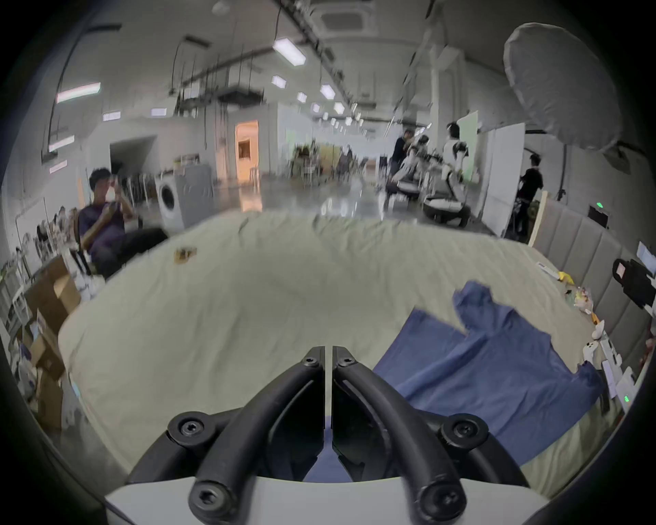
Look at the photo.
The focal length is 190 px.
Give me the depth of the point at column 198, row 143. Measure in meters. The depth of the point at column 198, row 143 is 5.20 m.
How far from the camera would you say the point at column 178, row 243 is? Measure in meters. The point at column 178, row 243 sits 0.59 m from the camera.
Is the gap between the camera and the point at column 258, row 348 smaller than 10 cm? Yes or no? No.
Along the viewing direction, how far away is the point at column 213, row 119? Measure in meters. In this image, the depth of the point at column 213, row 119 is roughly 4.92 m.
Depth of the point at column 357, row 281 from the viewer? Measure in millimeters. The z-distance from the camera to the point at column 357, row 281 is 430 mm.
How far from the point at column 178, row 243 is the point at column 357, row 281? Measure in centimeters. The real-world distance between the point at column 357, row 281 and the point at column 178, row 243 is approximately 65 cm.
